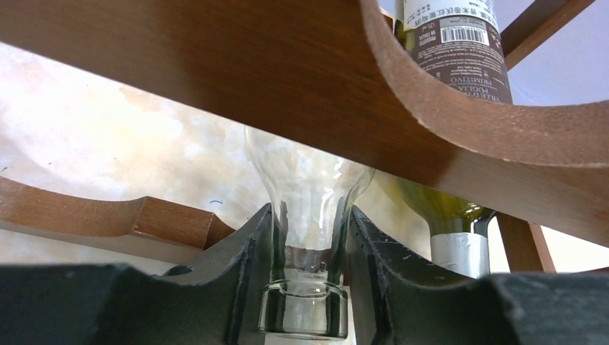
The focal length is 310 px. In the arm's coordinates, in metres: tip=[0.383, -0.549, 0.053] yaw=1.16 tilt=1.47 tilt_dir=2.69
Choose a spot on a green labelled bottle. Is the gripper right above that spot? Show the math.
Green labelled bottle: at (444, 29)
Spot straight below the gripper: (309, 212)
Offset right in the picture ≈ 0.076 m
Offset up in the picture ≈ 0.123 m
Picture right, in the arm's axes = (cos(yaw), sin(yaw)) = (cos(1.16), sin(1.16)) = (0.399, 0.917)
Picture up, in the arm's axes = (-sin(yaw), cos(yaw)) = (-0.917, 0.399)
Move = offset right × picture right + offset up × picture up = 0.076 × (0.399, 0.917) + 0.123 × (-0.917, 0.399) = (-0.082, 0.119) m
New position = tip + move = (0.383, -0.549) + (-0.082, 0.119) = (0.301, -0.430) m
Distance to move = √((-0.082)² + 0.119²) = 0.145 m
Lined up (within 0.02 m)? 0.145 ≥ 0.02, so no
